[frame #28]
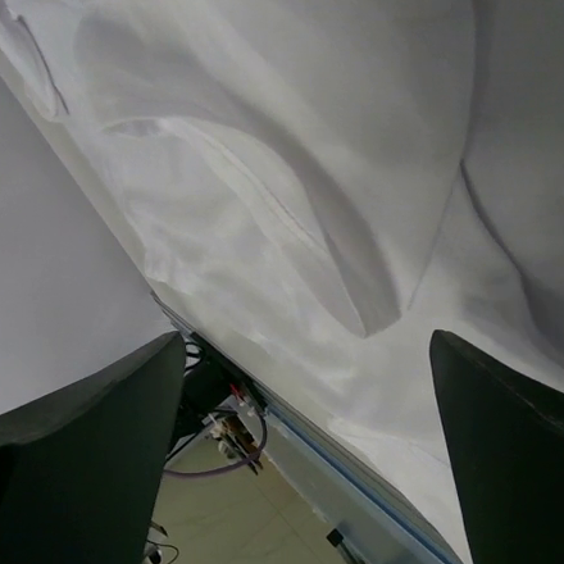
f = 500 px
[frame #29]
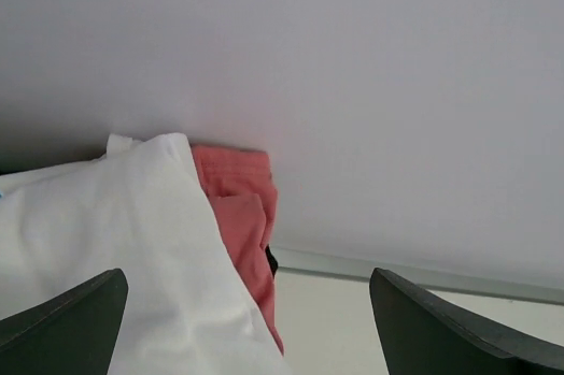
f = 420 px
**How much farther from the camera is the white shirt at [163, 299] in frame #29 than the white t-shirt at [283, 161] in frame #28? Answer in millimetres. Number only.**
49

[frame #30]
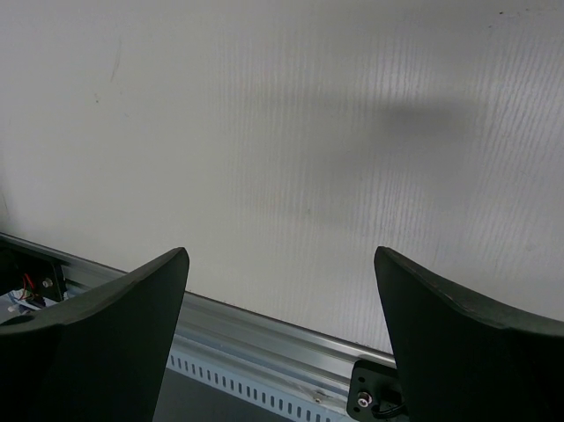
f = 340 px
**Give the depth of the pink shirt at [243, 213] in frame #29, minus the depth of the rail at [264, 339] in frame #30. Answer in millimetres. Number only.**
-88

